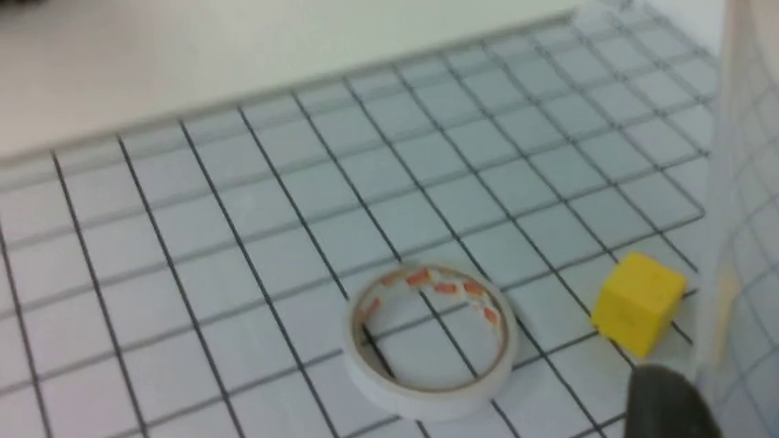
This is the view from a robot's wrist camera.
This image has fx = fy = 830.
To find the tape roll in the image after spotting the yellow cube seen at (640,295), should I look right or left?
Left
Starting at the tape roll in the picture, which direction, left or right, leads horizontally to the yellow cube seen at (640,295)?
Right
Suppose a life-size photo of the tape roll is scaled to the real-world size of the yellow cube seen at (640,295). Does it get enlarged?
No
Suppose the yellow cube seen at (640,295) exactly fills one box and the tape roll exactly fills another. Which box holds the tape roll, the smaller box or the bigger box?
The bigger box
